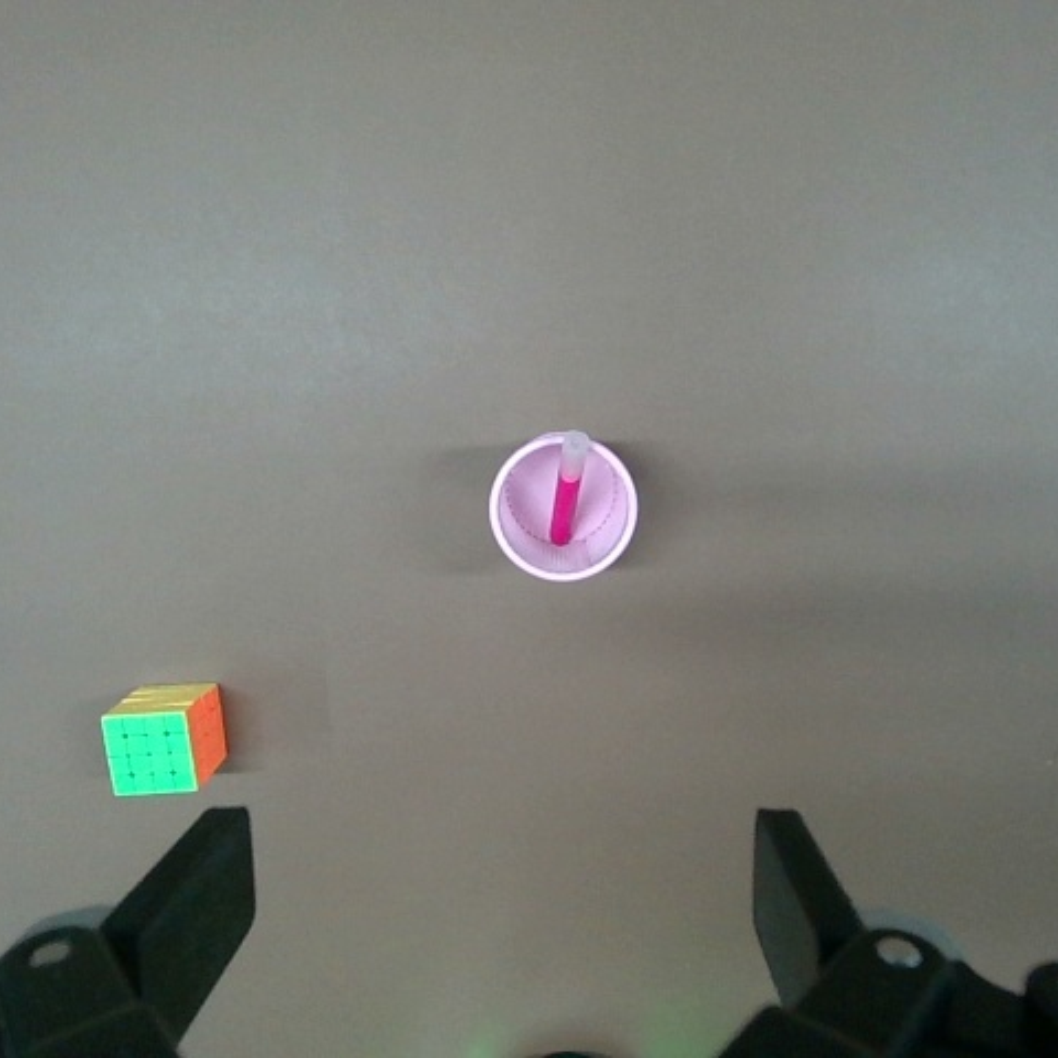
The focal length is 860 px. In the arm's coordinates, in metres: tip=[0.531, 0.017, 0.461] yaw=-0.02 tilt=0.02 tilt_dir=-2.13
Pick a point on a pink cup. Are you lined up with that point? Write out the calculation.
Pink cup: at (543, 563)
Where the gripper would land: (548, 575)
Gap right in the picture ≈ -0.004 m
Gap up in the picture ≈ 0.005 m
Picture right, in the arm's axes = (cos(yaw), sin(yaw)) = (cos(-0.02), sin(-0.02)) = (1.000, -0.020)
Picture up, in the arm's axes = (-sin(yaw), cos(yaw)) = (0.020, 1.000)
Move = gap right × picture right + gap up × picture up = -0.004 × (1.000, -0.020) + 0.005 × (0.020, 1.000) = (-0.004, 0.005) m
Target = tip + move = (0.531, 0.017) + (-0.004, 0.005) = (0.527, 0.022) m
Distance to move = √((-0.004)² + 0.005²) = 0.006 m
Lined up (within 0.02 m)? 0.006 < 0.02, so yes
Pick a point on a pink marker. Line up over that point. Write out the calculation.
Pink marker: at (574, 446)
Where the gripper would land: (548, 575)
Gap right in the picture ≈ 0.017 m
Gap up in the picture ≈ 0.079 m
Picture right, in the arm's axes = (cos(yaw), sin(yaw)) = (cos(-0.02), sin(-0.02)) = (1.000, -0.020)
Picture up, in the arm's axes = (-sin(yaw), cos(yaw)) = (0.020, 1.000)
Move = gap right × picture right + gap up × picture up = 0.017 × (1.000, -0.020) + 0.079 × (0.020, 1.000) = (0.019, 0.079) m
Target = tip + move = (0.531, 0.017) + (0.019, 0.079) = (0.550, 0.096) m
Distance to move = √(0.019² + 0.079²) = 0.081 m
Lined up before the move (within 0.02 m)? 0.081 ≥ 0.02, so no
